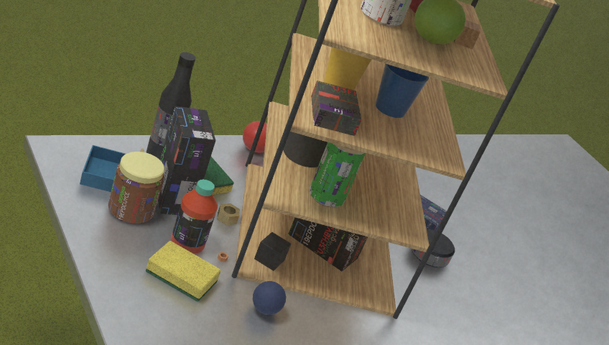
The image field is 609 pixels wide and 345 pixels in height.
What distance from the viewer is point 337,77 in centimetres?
146.3

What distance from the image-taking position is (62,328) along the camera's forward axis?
214.4 centimetres

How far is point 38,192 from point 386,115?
1.41m

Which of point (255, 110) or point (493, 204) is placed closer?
point (493, 204)

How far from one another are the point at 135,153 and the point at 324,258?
402 mm

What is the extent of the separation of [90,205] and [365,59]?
1.829ft

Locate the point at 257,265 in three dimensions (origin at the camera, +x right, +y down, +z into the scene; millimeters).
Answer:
(-85, 167, 1546)

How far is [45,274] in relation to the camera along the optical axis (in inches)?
89.66

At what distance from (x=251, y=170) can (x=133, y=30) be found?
1.96 metres

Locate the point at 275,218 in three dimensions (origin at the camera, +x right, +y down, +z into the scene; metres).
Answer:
(-0.057, 0.090, 1.678)

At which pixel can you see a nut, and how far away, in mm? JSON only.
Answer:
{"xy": [228, 214], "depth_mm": 1620}

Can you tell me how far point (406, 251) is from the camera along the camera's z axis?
1.74 metres

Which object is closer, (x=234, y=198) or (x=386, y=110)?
(x=386, y=110)

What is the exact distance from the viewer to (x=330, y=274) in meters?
1.59

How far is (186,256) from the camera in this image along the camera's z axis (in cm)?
147.1

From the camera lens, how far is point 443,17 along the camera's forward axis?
1341 mm

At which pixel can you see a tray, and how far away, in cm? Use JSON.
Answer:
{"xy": [100, 168], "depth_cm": 163.9}

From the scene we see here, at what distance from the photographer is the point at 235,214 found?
162.7 centimetres
